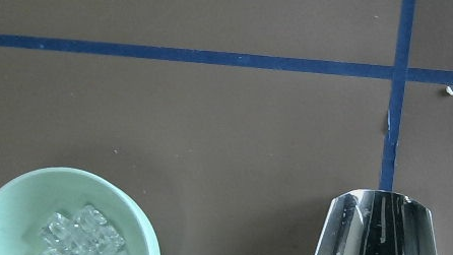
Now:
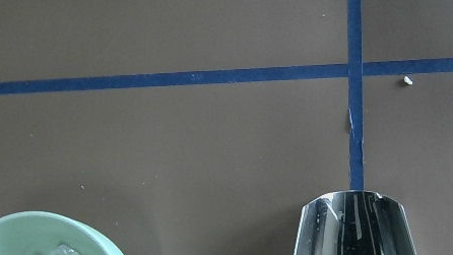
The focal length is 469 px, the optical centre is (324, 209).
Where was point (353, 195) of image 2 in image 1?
[382, 195]
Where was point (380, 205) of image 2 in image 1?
[408, 208]
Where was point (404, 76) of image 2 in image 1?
[447, 86]
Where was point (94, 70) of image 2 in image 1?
[143, 39]
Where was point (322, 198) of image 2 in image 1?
[351, 194]
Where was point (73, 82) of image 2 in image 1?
[120, 48]
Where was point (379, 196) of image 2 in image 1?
[408, 199]
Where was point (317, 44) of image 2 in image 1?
[365, 43]
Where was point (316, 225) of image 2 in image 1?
[342, 219]
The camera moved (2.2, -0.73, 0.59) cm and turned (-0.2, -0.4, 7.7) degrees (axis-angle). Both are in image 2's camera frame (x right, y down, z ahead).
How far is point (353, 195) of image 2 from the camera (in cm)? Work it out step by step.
In image 1: (382, 195)
Lens distortion: small
Corrected for the turn = (382, 195) rotated by (0.2, 0.4, -7.7) degrees = (383, 185)
Disparity in x = 383 - 353 = 30 px
Pixels from centre = 383 - 324 = 59 px
Depth = (focal length * move right - pixels from centre * move ahead) / disparity = (469 * 2.2 - 59 * 0.59) / 30 = (1031.8 - 34.81) / 30 = 996.99 / 30 = 33.2 cm
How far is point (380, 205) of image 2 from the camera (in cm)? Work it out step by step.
In image 1: (408, 208)
Lens distortion: small
Corrected for the turn = (408, 208) rotated by (0.2, 0.4, -7.7) degrees = (410, 195)
Disparity in x = 410 - 380 = 30 px
Pixels from centre = 410 - 324 = 86 px
Depth = (focal length * move right - pixels from centre * move ahead) / disparity = (469 * 2.2 - 86 * 0.59) / 30 = (1031.8 - 50.74) / 30 = 981.06 / 30 = 32.7 cm
